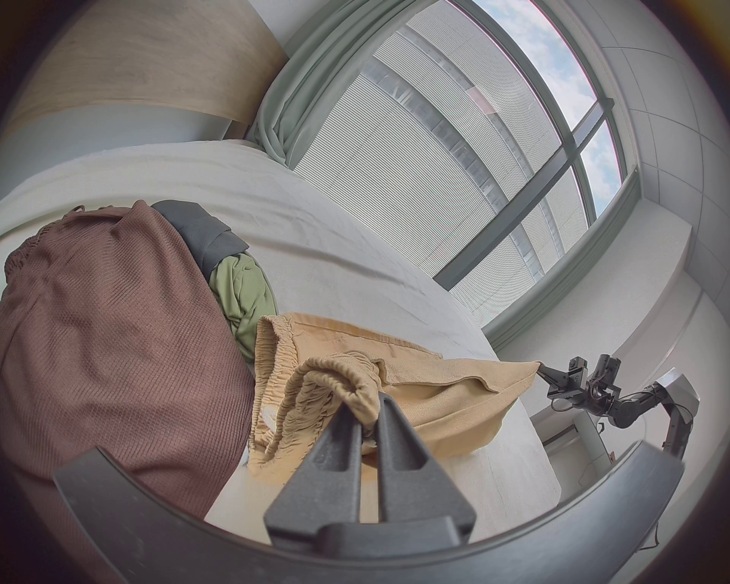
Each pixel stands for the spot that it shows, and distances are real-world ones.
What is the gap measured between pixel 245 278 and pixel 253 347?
82 millimetres

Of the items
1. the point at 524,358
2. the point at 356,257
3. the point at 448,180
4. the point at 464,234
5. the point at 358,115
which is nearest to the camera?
the point at 356,257

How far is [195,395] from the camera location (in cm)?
10.9

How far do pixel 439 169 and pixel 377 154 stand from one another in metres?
0.390

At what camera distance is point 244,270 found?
0.218 m

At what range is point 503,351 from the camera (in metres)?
1.742

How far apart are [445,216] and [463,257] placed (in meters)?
0.357

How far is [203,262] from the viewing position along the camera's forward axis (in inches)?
7.01

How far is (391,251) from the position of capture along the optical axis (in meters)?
1.053

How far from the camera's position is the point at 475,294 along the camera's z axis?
153.0cm

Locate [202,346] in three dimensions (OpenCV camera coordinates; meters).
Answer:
(-0.140, 0.048, 0.138)

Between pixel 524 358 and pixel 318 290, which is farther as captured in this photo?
pixel 524 358

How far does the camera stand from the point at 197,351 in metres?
0.132

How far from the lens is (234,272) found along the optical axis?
0.202m

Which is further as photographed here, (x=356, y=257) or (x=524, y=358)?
(x=524, y=358)

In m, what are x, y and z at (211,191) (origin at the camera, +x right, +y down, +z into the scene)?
(-0.320, -0.211, 0.321)

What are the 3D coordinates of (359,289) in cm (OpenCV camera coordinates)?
(-1.2, -0.5, 47.4)

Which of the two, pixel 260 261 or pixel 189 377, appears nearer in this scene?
pixel 189 377

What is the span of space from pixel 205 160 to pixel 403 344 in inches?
27.73

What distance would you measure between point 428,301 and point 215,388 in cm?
80.8

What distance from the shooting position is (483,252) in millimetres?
1273

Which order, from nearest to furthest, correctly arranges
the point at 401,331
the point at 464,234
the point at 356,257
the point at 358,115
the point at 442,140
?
the point at 401,331 < the point at 356,257 < the point at 358,115 < the point at 442,140 < the point at 464,234
